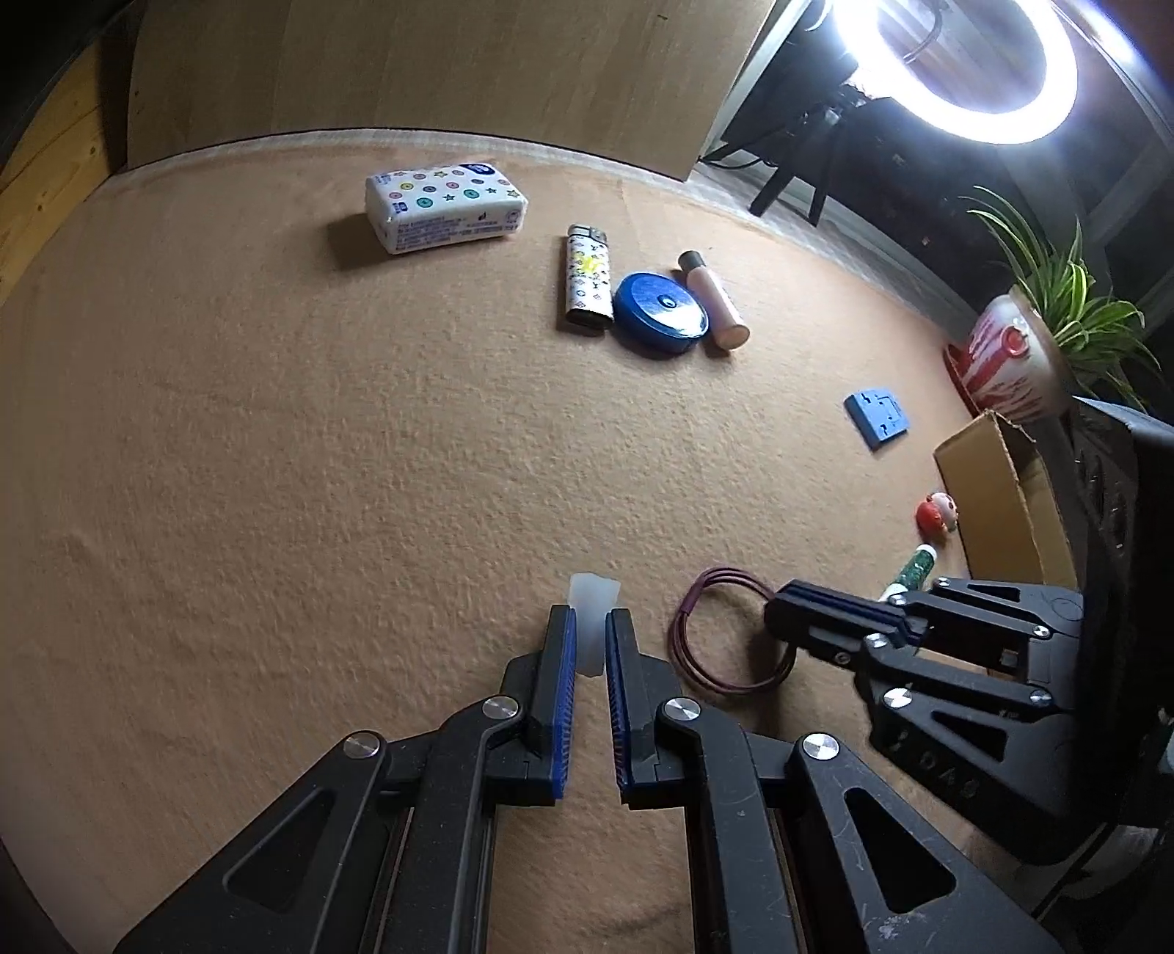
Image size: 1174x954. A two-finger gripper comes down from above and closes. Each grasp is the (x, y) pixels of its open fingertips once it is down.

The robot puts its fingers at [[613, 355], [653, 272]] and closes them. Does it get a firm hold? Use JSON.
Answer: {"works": true}

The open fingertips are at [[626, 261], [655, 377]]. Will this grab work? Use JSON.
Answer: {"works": true}

